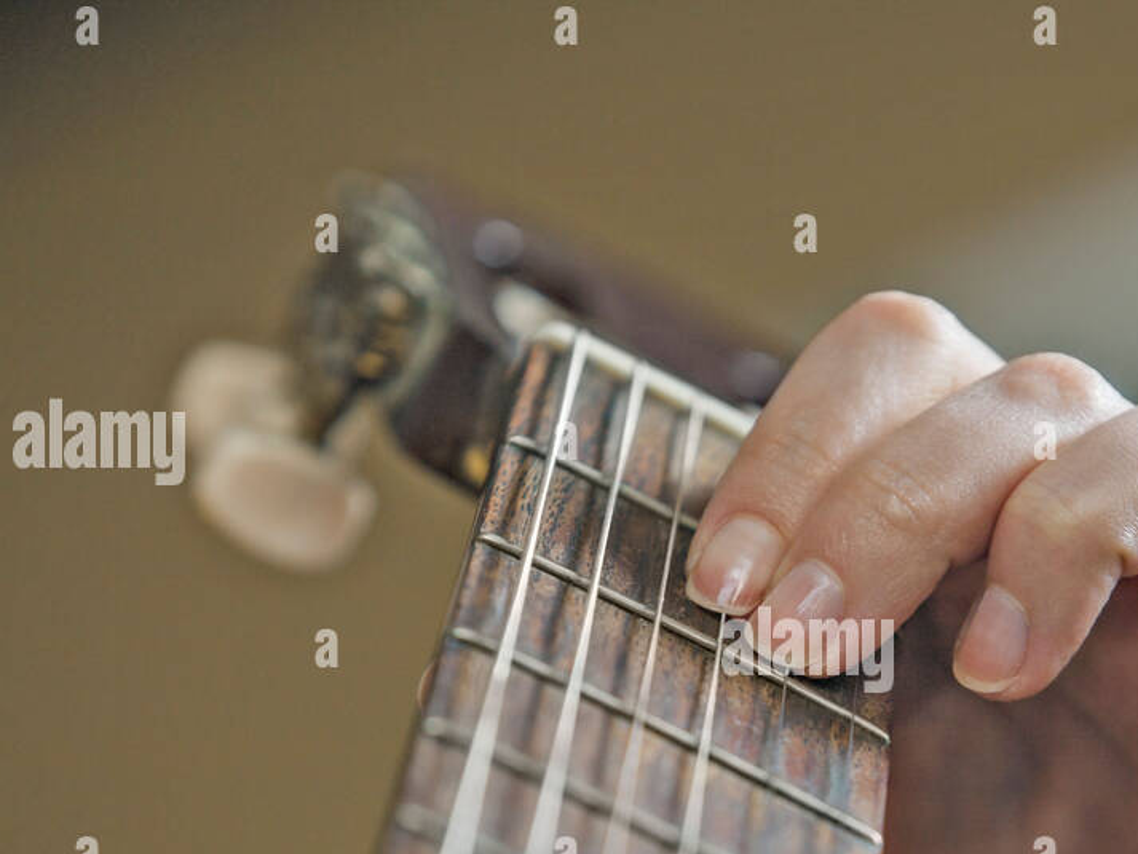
1. the guitar headstock near (410, 361) how wide
A rough figure will do.
~0.06 m
2. Range to the guitar headstock near (410, 361)? A rough figure will do.
~0.42 m
